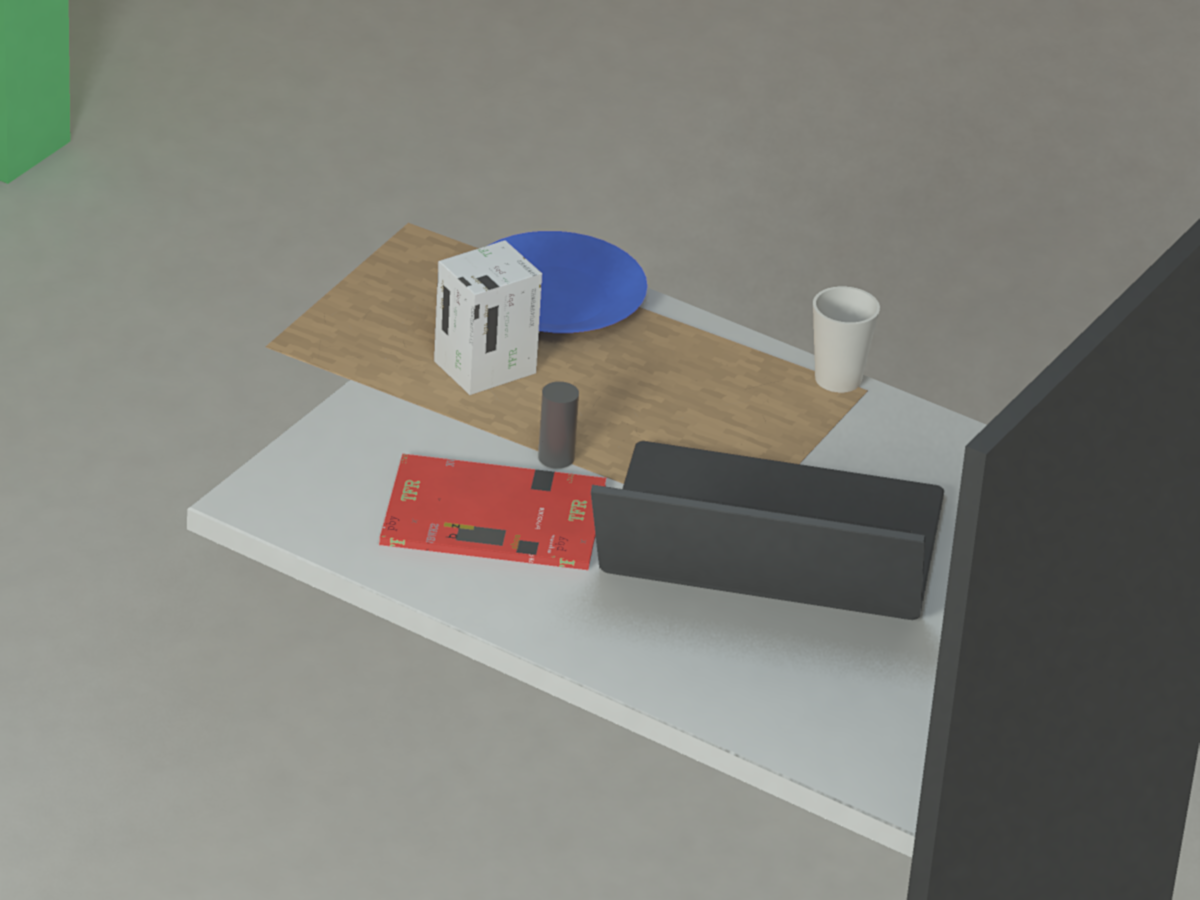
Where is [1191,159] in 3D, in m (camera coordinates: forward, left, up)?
(6.616, -0.863, 0.424)

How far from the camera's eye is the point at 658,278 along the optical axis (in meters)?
6.28

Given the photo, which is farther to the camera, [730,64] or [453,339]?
[730,64]

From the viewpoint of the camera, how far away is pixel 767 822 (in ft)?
17.59

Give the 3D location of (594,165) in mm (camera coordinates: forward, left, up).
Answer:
(6510, 8, 408)

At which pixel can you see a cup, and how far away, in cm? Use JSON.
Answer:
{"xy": [843, 336], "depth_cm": 456.6}

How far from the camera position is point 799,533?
4.17m

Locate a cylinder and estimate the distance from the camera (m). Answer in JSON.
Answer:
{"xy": [558, 424], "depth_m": 4.451}

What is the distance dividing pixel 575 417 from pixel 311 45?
7.808ft

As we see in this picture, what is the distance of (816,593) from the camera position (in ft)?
14.11

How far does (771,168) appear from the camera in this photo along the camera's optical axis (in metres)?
6.53

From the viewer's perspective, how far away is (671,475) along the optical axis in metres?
4.46

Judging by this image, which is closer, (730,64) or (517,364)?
(517,364)

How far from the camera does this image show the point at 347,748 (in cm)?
542.8

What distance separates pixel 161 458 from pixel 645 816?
0.91 meters

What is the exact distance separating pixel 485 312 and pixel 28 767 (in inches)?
44.67

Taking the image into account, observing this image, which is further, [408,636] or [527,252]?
[408,636]

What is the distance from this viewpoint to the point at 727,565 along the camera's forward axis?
4276 mm

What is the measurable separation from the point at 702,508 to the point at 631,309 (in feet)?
1.84
